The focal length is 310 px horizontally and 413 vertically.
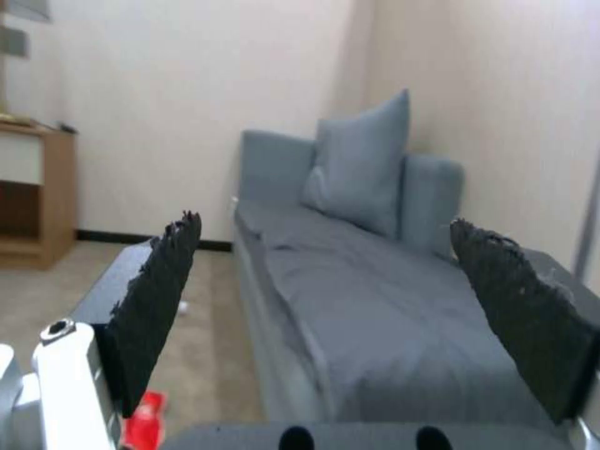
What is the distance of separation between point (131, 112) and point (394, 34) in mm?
1483

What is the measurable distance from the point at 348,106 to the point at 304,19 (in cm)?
48.2

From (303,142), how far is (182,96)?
70.9cm

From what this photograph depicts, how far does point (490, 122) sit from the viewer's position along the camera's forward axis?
1.093 m

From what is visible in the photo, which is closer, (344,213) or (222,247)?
(344,213)

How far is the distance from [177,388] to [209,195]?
43.52 inches

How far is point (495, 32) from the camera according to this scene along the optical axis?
1089 mm

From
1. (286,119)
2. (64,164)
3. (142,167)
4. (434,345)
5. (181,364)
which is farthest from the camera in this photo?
(286,119)

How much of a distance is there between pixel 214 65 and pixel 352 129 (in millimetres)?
846

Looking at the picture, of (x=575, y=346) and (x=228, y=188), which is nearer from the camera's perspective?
(x=575, y=346)

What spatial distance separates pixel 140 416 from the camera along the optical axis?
2.294 ft

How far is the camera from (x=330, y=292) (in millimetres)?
673

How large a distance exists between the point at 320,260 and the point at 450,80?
0.897m

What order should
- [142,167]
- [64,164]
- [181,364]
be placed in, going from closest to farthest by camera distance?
[181,364], [64,164], [142,167]

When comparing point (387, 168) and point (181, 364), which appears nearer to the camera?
point (181, 364)

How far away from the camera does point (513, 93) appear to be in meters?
1.015

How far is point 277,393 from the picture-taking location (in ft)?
1.989

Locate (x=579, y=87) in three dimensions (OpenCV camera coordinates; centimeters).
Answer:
(76.1, -28.3, 83.3)

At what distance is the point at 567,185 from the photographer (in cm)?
85.3

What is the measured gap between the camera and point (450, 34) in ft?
4.259

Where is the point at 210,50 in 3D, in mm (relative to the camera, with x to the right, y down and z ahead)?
(-509, -743, 1714)

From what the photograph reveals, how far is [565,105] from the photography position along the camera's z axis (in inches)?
34.05

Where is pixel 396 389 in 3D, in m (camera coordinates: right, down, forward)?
(0.146, 0.188, 0.466)
